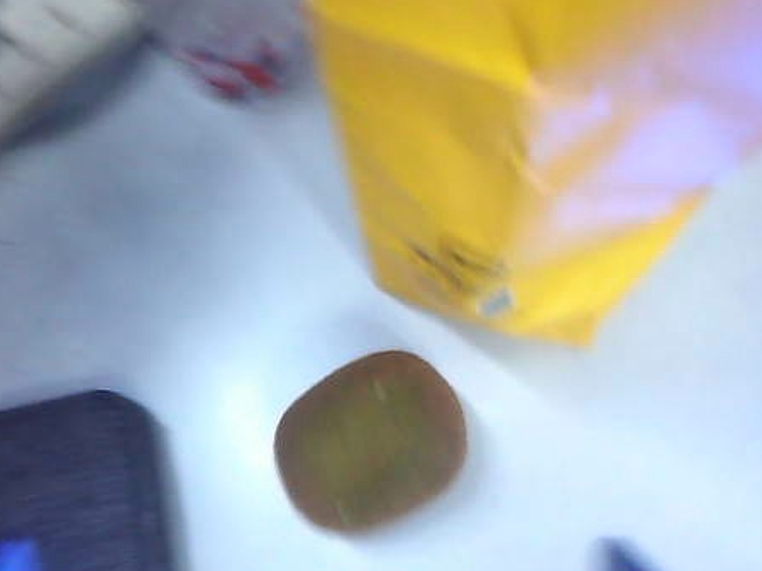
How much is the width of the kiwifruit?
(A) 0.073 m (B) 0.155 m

(A) 0.073 m

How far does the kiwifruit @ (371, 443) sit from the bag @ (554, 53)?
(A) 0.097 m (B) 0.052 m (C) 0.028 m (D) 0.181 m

(D) 0.181 m

